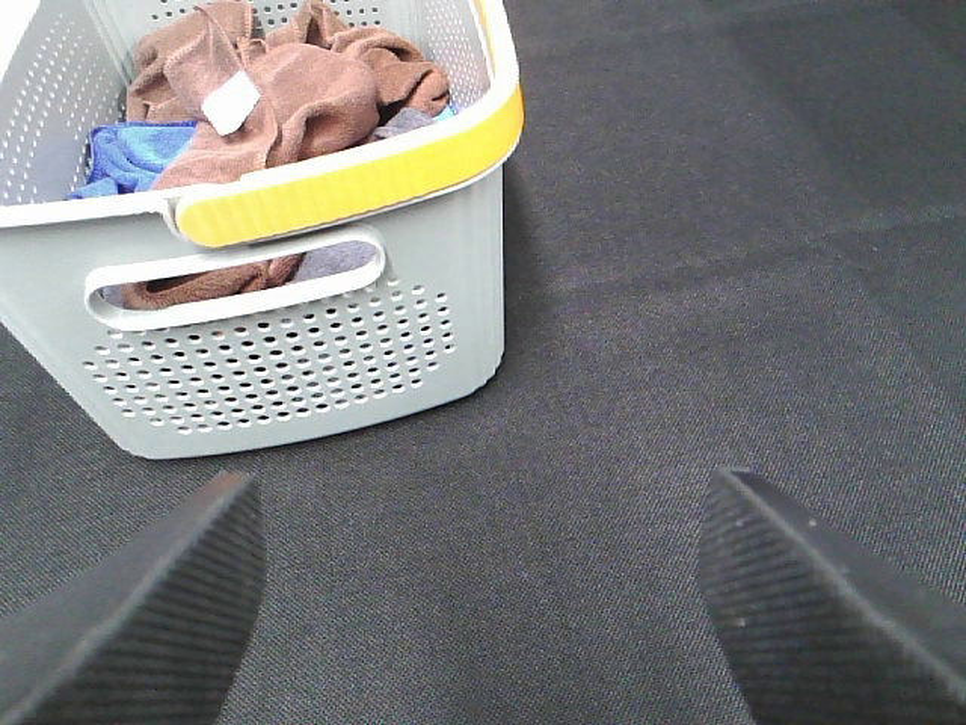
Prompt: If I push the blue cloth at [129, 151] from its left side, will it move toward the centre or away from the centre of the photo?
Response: toward the centre

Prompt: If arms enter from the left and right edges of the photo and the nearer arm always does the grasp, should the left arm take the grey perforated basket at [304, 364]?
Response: yes

